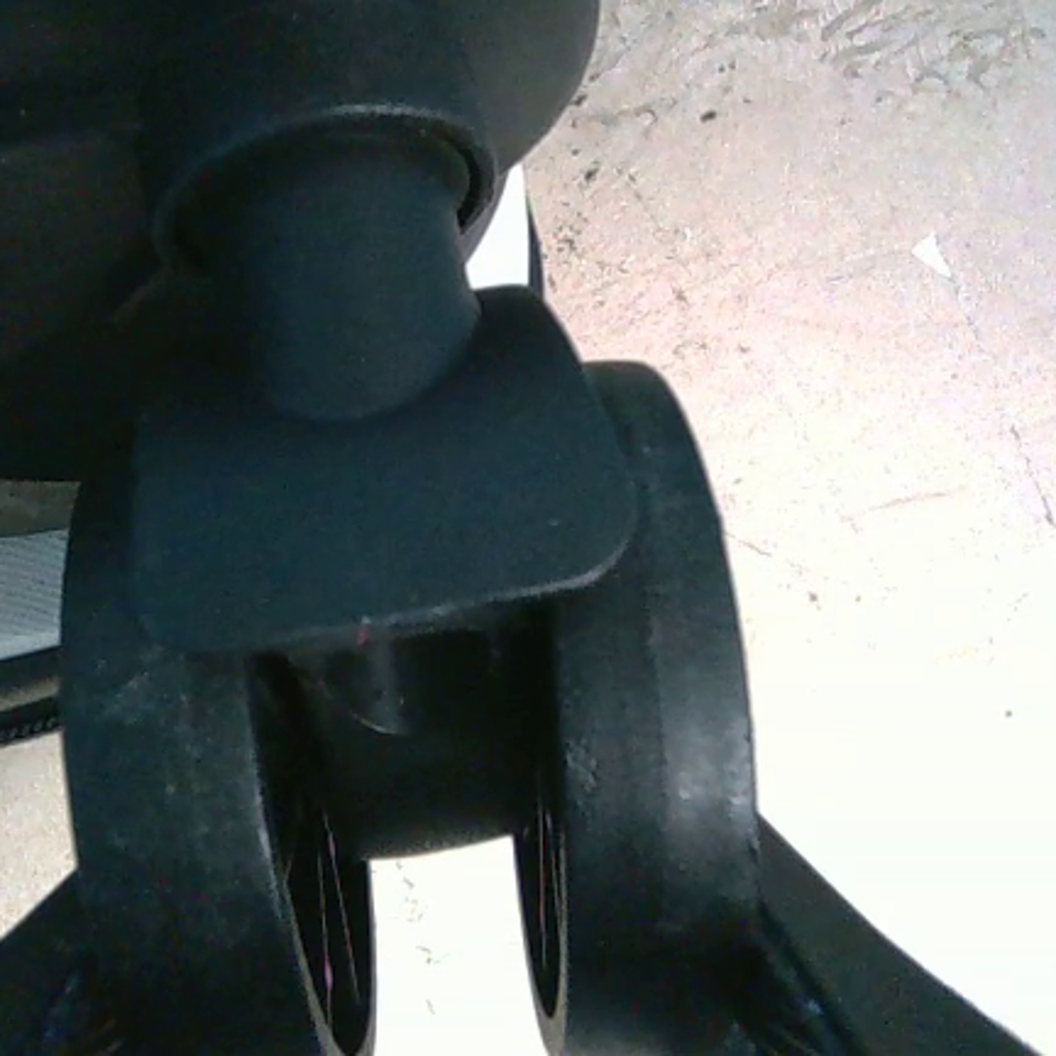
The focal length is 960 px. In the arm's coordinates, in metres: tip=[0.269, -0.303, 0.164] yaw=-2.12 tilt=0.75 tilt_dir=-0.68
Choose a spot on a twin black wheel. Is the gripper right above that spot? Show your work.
Twin black wheel: at (658, 693)
Going straight down, the gripper lands at: (436, 802)
Error right in the picture ≈ 0.011 m
Error up in the picture ≈ 0.009 m
Picture right, in the arm's axes = (cos(yaw), sin(yaw)) = (cos(-2.12), sin(-2.12)) = (-0.522, -0.853)
Picture up, in the arm's axes = (-sin(yaw), cos(yaw)) = (0.853, -0.522)
Move = error right × picture right + error up × picture up = 0.011 × (-0.522, -0.853) + 0.009 × (0.853, -0.522) = (0.002, -0.014) m
New position = tip + move = (0.269, -0.303) + (0.002, -0.014) = (0.271, -0.317) m
Distance to move = √(0.002² + (-0.014)²) = 0.014 m
Lined up (within 0.02 m)? 0.014 < 0.02, so yes
